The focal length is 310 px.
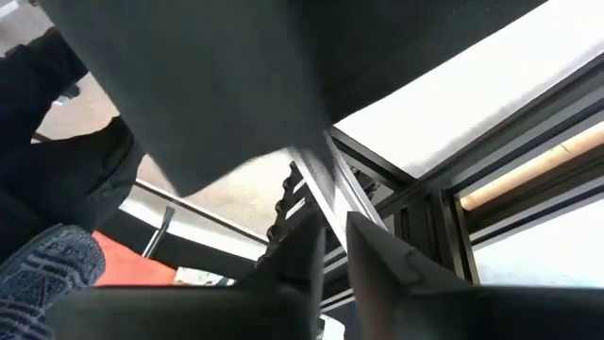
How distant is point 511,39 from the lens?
0.475 ft

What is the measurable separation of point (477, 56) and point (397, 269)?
0.135 metres

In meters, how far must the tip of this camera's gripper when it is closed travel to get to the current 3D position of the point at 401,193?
0.136

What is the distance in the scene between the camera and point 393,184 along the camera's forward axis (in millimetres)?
225

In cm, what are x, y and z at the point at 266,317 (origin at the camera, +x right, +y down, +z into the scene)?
(-0.4, 1.7, 3.5)

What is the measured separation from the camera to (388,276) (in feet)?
0.234

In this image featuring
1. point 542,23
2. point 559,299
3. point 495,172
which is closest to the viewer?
point 559,299

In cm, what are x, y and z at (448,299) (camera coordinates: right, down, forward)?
(2.3, 2.1, 4.9)

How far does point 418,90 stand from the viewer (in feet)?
0.563

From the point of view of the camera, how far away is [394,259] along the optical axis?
0.070 meters

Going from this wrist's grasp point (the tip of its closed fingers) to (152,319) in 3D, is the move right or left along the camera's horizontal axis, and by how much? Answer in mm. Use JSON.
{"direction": "left", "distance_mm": 28}

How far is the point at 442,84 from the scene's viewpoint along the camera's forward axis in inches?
6.58

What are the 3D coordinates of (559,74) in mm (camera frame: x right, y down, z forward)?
(130, -49, 153)

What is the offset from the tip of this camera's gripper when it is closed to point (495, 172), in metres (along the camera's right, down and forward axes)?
(0.119, -0.018, 0.095)

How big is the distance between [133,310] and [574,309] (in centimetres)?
5.0

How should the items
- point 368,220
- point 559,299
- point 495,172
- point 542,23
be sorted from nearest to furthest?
point 559,299 → point 368,220 → point 542,23 → point 495,172

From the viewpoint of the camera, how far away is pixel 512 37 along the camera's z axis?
0.474ft

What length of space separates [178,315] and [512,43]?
179 millimetres

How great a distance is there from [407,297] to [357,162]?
15.9 cm

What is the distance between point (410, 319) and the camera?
6.1 cm

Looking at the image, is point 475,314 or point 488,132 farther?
point 488,132

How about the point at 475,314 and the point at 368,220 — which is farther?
the point at 368,220

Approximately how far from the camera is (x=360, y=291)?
0.098 m

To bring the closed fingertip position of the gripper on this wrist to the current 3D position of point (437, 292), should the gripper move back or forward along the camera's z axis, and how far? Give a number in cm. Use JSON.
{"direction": "back", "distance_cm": 5.5}
